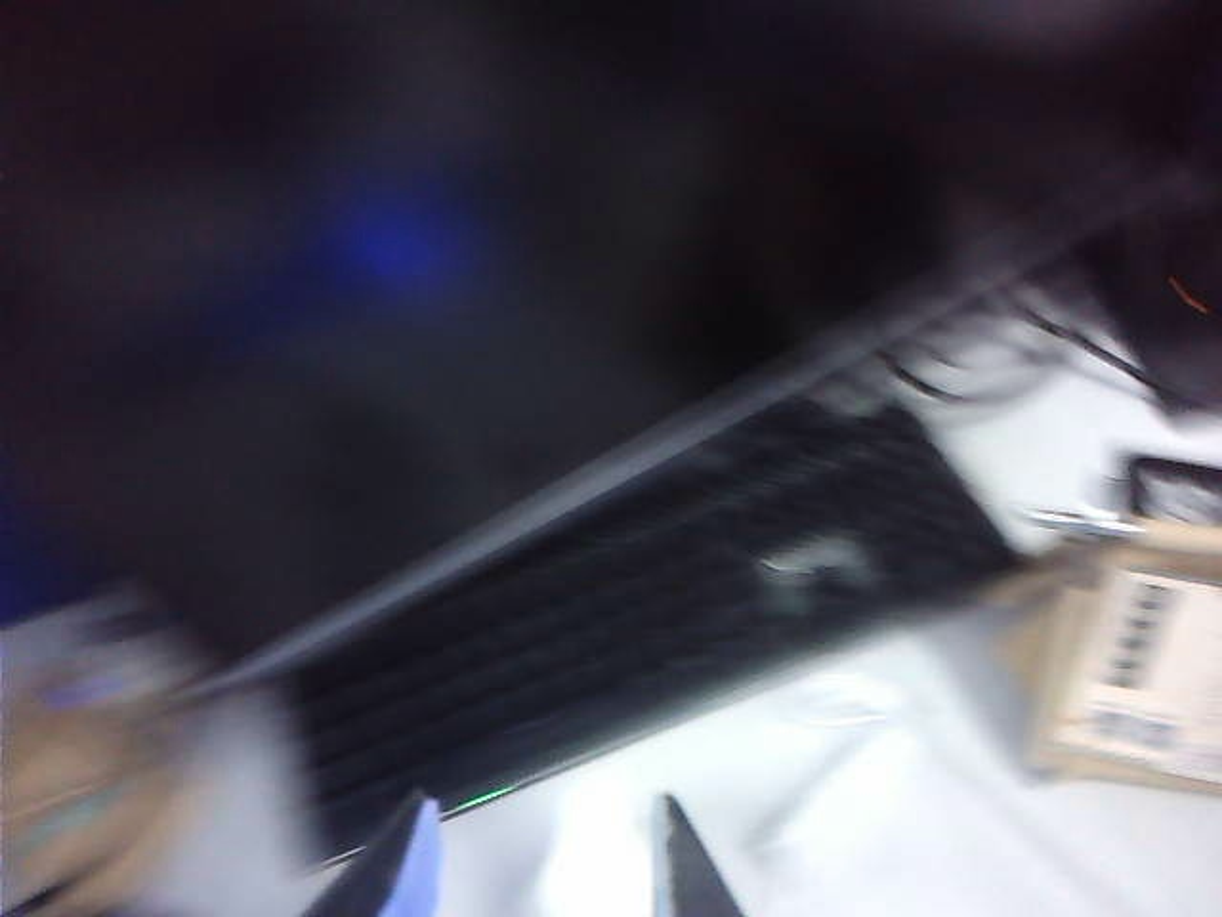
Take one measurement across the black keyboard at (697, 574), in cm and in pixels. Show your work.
Actual size ≈ 40.9 cm
Edges: (307, 753), (943, 462)
Size in the image = √((943 - 307)² + (753 - 462)²) = 699 px
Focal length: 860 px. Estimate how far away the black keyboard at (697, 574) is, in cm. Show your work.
Distance from the camera = focal length · actual size / size in the image = 860 · 40.9 / 699 = 50.3 cm
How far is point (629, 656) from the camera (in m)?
0.49
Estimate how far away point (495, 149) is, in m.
0.29
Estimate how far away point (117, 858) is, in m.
0.46
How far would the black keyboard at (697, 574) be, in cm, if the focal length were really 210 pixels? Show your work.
Distance from the camera = focal length · actual size / size in the image = 210 · 40.9 / 699 = 12.3 cm
